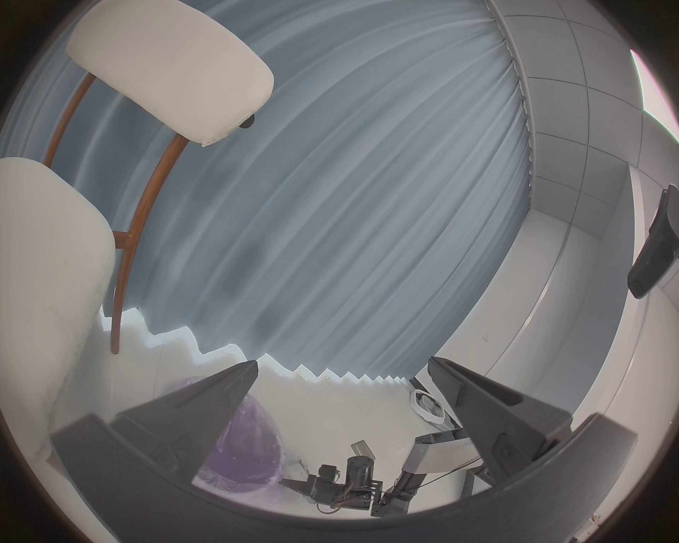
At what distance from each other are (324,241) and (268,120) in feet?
1.365

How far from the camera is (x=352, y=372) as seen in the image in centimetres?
109.3

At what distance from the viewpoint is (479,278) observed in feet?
4.548

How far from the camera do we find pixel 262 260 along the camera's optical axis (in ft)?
1.623

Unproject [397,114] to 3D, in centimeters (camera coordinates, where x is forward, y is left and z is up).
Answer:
(46.0, -18.6, 51.2)

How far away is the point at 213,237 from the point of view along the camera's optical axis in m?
0.429

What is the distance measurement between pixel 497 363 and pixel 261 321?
2148 millimetres

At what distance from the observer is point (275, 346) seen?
0.799 metres

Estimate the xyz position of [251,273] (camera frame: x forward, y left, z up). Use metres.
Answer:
(0.498, 0.254, -0.002)

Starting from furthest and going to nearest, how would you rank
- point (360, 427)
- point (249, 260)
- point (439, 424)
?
point (439, 424) > point (360, 427) > point (249, 260)

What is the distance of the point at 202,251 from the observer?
425 millimetres

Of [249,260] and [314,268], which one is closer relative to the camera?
[249,260]

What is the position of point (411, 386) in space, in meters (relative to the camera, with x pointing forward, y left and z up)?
(1.764, -0.800, -1.268)

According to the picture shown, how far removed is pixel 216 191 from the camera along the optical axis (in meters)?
0.357

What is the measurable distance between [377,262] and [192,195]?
2.207 feet

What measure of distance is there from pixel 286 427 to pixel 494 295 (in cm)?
219.8

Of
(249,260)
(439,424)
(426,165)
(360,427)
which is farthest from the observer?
(439,424)

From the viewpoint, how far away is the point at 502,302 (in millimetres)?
1555

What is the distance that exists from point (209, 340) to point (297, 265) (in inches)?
16.22

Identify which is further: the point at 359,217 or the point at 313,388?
the point at 313,388

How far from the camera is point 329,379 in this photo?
1018 millimetres

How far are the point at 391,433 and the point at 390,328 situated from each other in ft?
2.187

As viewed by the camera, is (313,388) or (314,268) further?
(313,388)
